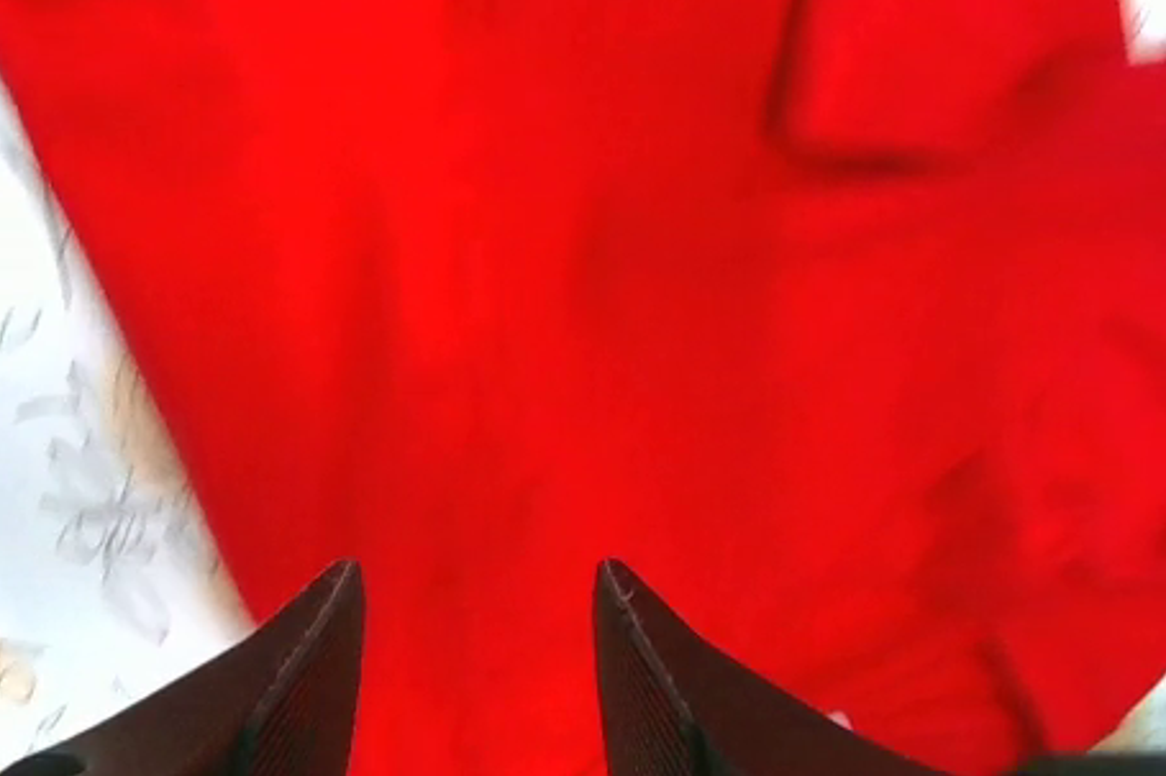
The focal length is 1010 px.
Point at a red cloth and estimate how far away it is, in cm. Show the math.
Location: (685, 201)
Edge pixels: (178, 437), (1120, 21)
Size in the image = √((1120 - 178)² + (437 - 21)²) = 1030 px
True size ≈ 24.4 cm
Depth = focal length · true size / size in the image = 1010 · 24.4 / 1030 = 23.9 cm
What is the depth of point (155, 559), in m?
0.22
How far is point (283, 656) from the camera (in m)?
0.10
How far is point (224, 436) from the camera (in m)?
0.22
